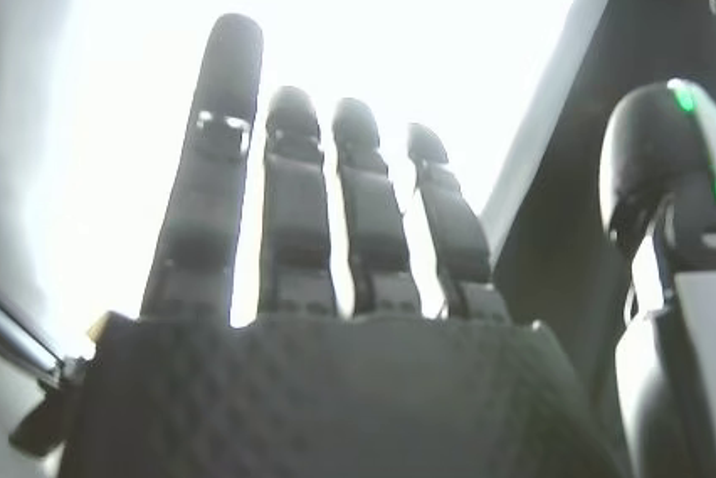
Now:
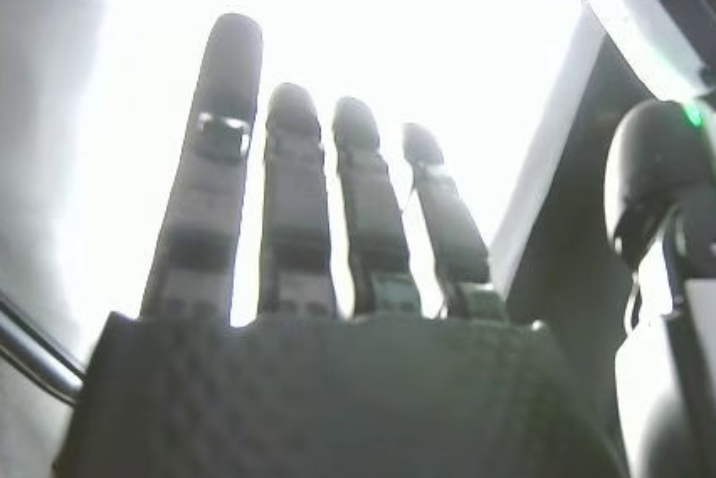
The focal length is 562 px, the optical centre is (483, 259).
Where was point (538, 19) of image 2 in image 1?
out of view
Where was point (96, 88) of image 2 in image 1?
[68, 36]
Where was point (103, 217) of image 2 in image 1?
[71, 177]
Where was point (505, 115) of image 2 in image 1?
[496, 94]
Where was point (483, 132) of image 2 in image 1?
[473, 110]
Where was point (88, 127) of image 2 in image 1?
[58, 78]
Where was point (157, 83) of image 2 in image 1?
[134, 35]
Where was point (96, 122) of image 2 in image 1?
[67, 73]
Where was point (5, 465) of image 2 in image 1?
out of view
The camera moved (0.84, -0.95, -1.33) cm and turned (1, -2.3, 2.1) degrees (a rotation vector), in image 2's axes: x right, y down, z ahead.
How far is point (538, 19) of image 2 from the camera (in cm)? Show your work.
In image 1: out of view, so can't triangulate
Estimated depth ≈ 60.1 cm
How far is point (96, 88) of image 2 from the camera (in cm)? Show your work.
In image 1: (68, 36)
Lens distortion: too large to triangulate
Estimated depth ≈ 35.6 cm
